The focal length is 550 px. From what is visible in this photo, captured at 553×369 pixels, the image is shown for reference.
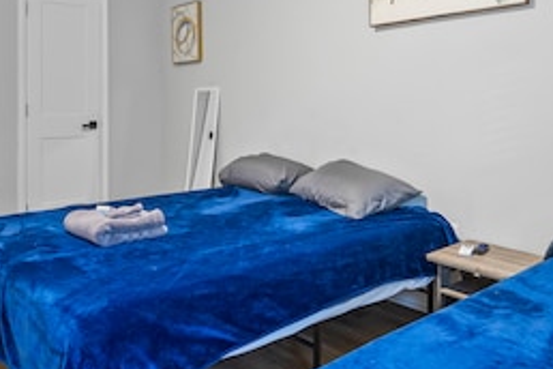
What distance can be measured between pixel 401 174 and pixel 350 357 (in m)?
2.02

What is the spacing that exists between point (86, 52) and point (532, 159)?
362 cm

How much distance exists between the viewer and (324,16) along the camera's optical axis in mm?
3629

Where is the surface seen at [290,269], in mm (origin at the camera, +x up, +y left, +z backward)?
(-323, -53, -2372)

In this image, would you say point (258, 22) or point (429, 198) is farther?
point (258, 22)

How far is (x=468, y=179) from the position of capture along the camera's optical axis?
3.04 m

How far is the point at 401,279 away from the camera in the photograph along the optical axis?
2.84m

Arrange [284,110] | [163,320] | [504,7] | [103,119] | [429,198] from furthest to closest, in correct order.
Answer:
[103,119], [284,110], [429,198], [504,7], [163,320]

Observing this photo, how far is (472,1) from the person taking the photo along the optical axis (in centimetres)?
283

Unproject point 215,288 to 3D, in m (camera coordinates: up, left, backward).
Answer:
(-0.36, 0.23, -2.14)

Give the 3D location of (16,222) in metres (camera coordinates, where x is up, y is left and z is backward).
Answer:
(-0.17, 1.32, -2.83)

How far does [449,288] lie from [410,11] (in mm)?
1507

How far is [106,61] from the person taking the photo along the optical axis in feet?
15.6

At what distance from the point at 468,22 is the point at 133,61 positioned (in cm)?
313

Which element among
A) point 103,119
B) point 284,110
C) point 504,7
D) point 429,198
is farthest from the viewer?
point 103,119

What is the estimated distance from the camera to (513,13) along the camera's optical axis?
2721 mm

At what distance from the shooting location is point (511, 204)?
113 inches

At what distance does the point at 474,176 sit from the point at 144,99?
318cm

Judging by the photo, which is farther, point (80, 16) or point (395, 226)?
point (80, 16)

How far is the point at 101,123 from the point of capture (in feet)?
15.8

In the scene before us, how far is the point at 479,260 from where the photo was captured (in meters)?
2.69

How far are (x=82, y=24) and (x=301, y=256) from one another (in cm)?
326

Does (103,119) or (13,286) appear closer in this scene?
(13,286)
